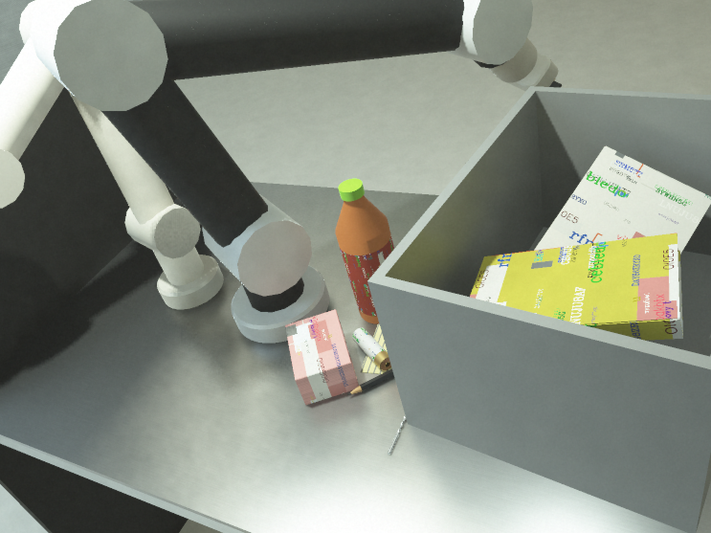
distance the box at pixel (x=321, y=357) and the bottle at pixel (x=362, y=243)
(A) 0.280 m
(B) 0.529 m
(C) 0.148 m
C
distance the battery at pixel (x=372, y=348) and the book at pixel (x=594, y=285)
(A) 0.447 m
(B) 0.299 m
B
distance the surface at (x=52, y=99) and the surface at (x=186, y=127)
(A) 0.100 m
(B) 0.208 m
B
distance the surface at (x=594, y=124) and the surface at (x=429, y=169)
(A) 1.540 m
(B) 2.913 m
A
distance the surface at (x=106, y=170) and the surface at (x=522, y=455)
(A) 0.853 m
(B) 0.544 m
A
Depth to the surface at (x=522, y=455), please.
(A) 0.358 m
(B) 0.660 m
B
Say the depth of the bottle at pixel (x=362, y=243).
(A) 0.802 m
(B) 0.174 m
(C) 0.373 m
A
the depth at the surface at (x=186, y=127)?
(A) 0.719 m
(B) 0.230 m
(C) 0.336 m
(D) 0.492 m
A
